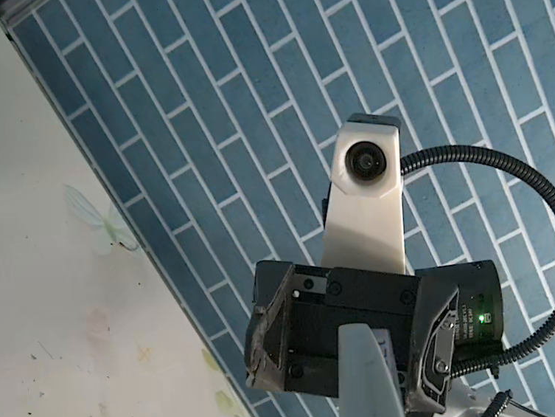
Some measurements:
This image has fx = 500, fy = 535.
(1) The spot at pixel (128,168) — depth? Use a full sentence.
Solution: Seen from the camera, the spot at pixel (128,168) lies at a depth of 0.760 metres.
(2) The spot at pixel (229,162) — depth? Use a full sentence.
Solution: Seen from the camera, the spot at pixel (229,162) lies at a depth of 0.723 metres.
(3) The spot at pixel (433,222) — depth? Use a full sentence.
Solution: Seen from the camera, the spot at pixel (433,222) lies at a depth of 0.665 metres.
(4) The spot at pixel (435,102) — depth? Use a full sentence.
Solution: Seen from the camera, the spot at pixel (435,102) lies at a depth of 0.642 metres.
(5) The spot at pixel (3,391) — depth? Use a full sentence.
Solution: Seen from the camera, the spot at pixel (3,391) lies at a depth of 0.426 metres.
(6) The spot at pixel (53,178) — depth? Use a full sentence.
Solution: Seen from the camera, the spot at pixel (53,178) lies at a depth of 0.616 metres.
